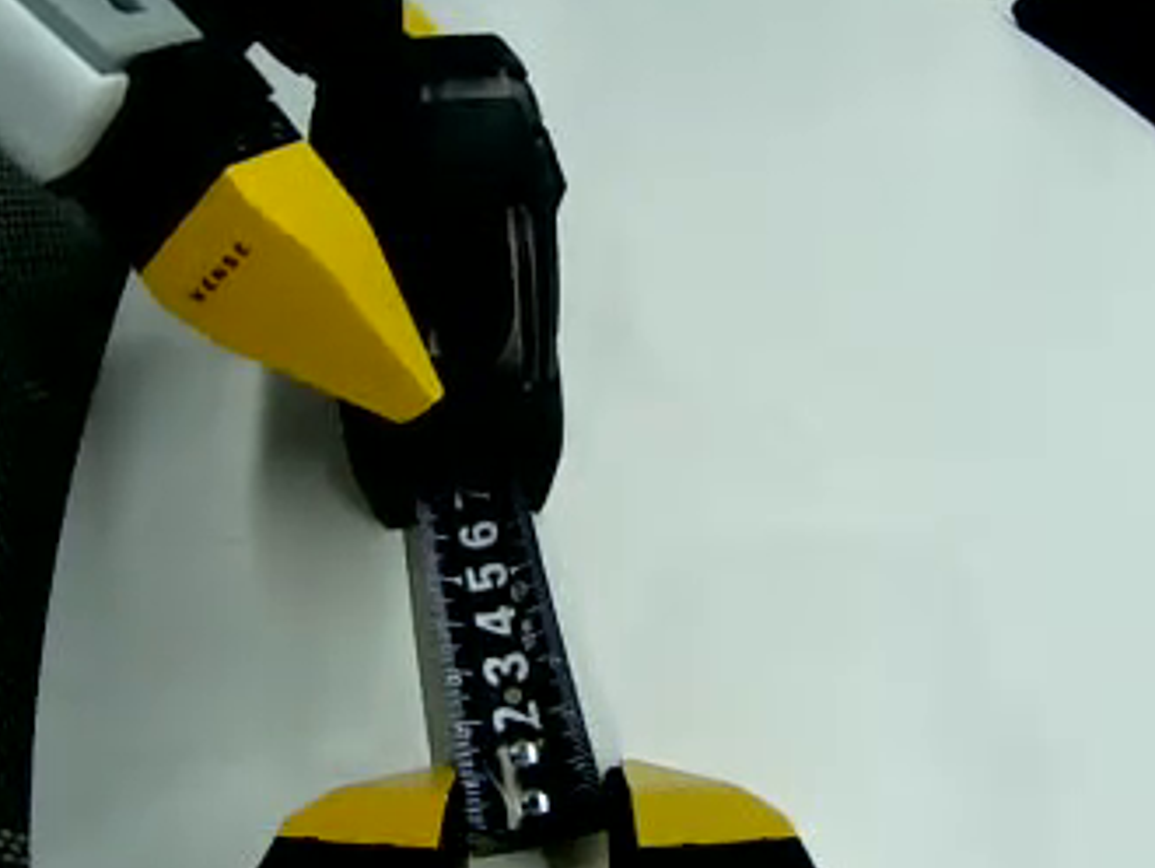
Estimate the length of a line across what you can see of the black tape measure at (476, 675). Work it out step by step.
Actual size ≈ 2.6 cm
Endpoints: (427, 688), (566, 652)
Size in the image = √((566 - 427)² + (688 - 652)²) = 144 px
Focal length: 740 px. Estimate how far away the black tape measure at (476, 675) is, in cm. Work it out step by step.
Distance = focal length · actual size / size in the image = 740 · 2.6 / 144 = 13.4 cm
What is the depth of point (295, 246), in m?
0.10
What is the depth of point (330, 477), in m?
0.17
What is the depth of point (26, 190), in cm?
19.7
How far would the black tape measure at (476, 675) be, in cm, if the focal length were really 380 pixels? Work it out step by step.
Distance = focal length · actual size / size in the image = 380 · 2.6 / 144 = 6.9 cm
